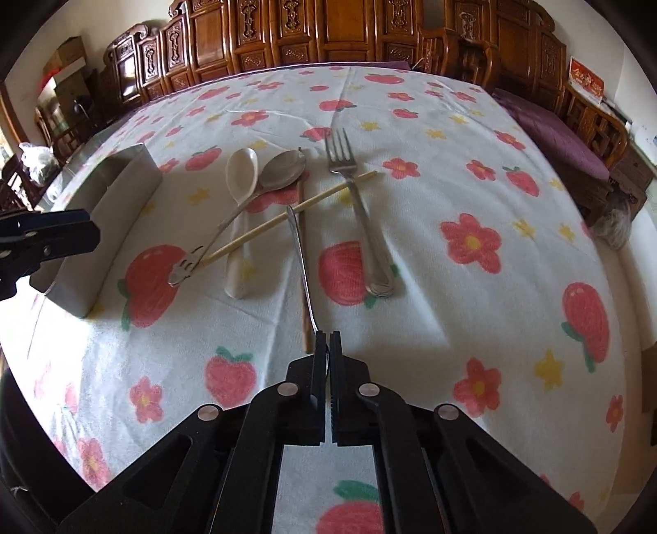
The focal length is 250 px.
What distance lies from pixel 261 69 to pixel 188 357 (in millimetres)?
1336

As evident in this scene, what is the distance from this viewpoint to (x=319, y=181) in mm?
217

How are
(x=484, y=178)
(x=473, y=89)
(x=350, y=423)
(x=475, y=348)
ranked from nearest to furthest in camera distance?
(x=350, y=423)
(x=475, y=348)
(x=484, y=178)
(x=473, y=89)

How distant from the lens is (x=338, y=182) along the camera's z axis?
0.213 m

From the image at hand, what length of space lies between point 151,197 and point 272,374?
25.3 centimetres

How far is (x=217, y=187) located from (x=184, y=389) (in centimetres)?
18.9

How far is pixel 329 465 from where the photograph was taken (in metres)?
0.109

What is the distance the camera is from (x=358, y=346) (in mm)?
143

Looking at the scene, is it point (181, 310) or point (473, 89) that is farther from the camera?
point (473, 89)

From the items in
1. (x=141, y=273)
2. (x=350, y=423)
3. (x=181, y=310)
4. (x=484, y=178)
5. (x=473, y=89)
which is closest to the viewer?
(x=350, y=423)

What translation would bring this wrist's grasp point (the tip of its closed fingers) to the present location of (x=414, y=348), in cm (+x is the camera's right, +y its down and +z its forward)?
(5.1, 0.6, 1.0)

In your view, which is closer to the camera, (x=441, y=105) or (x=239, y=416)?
(x=239, y=416)

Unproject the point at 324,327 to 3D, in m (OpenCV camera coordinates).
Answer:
(-0.002, 0.030, 0.150)

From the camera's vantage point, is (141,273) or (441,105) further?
(441,105)

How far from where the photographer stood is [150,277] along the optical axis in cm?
18.0

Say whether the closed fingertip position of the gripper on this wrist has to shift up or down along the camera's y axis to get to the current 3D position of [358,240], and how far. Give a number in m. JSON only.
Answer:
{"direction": "up", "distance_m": 0.063}

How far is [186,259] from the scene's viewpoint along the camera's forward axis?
0.161m

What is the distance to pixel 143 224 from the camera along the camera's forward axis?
0.215m

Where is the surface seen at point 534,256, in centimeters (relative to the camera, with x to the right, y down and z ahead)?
(17.9, -1.8, 16.3)

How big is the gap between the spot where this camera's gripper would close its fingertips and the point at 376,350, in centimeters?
3.1

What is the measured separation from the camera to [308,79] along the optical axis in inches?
15.66

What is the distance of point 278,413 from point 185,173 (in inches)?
11.45

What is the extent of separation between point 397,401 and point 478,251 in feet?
0.483

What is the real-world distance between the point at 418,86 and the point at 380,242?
410 millimetres

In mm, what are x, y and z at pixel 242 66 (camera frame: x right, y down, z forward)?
(-434, -1076, 904)

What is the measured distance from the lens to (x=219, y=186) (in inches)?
8.97

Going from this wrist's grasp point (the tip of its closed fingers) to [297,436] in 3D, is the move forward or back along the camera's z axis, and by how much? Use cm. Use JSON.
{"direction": "back", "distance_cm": 6.3}
